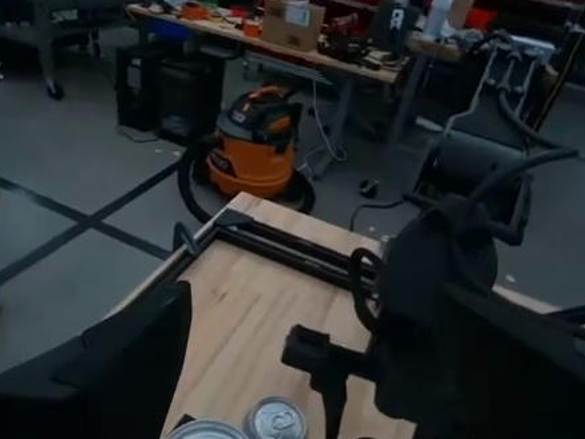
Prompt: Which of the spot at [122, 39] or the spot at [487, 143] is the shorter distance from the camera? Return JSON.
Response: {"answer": "spot at [487, 143]"}

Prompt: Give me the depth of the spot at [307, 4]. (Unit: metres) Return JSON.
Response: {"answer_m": 2.57}

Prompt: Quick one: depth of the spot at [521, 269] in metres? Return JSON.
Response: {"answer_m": 2.44}

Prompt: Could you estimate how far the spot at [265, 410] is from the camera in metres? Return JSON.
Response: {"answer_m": 0.41}

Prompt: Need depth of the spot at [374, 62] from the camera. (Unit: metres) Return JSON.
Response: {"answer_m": 2.73}

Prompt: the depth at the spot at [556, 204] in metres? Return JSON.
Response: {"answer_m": 3.27}

